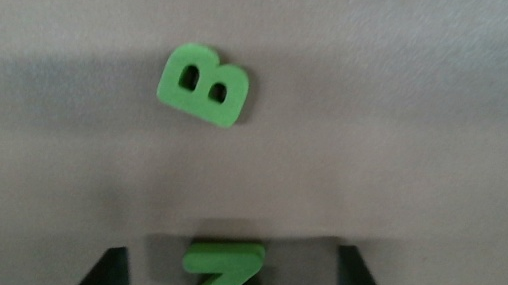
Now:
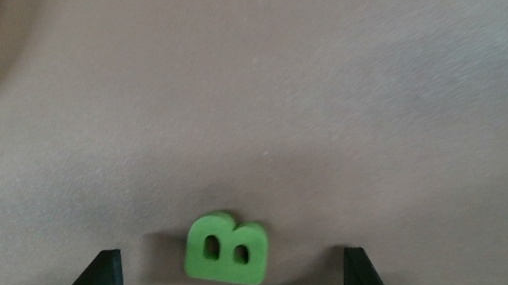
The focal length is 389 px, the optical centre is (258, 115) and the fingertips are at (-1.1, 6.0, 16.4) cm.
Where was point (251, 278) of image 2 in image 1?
[222, 118]
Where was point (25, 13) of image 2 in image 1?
out of view
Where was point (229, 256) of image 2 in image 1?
[205, 91]
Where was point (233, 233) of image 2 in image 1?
[216, 69]
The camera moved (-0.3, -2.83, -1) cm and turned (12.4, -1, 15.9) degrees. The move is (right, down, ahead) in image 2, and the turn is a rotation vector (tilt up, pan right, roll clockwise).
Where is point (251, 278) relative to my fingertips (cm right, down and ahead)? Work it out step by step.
In image 1: (222, 118)
Lens distortion: small
Without the rotation = (222, 118) rotated by (-12.4, 1, -15.9) degrees = (242, 212)
Parallax in y = 212 − 278 = -66 px
Pixels from centre = 212 − 115 = 97 px
Depth = (focal length × move down − pixels from centre × move ahead) ÷ parallax = (389 × (-2.83) − 97 × (-1)) ÷ (-66) = (-1100.87 − (-97)) ÷ (-66) = -1003.87 ÷ (-66) = 15.2 cm
Right of the camera = (x − centre x) × depth ÷ focal length = (251 − 258) × 15.2 ÷ 389 = -0.3 cm
Down from the camera = (y − centre y) × depth ÷ focal length = (278 − 115) × 15.2 ÷ 389 = 6.4 cm
From the fingertips = (right, down, depth) − fingertips = (-0.3, 6.4, 15.2) − (-1.1, 6.0, 16.4) = (0.8, 0.4, -1.2) cm
Between the fingers? yes
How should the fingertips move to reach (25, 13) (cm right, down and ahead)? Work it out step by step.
In image 1: out of view, so can't triangulate
Estimated depth ≈ 17.4 cm
Right of the camera ≈ -10.6 cm
Down from the camera ≈ -4.6 cm
From the fingertips = (right, down, depth) − fingertips = (-10.6, -4.6, 17.4) − (-1.1, 6.0, 16.4) = (-9.5, -10.6, 1.0) cm
Between the fingers? no
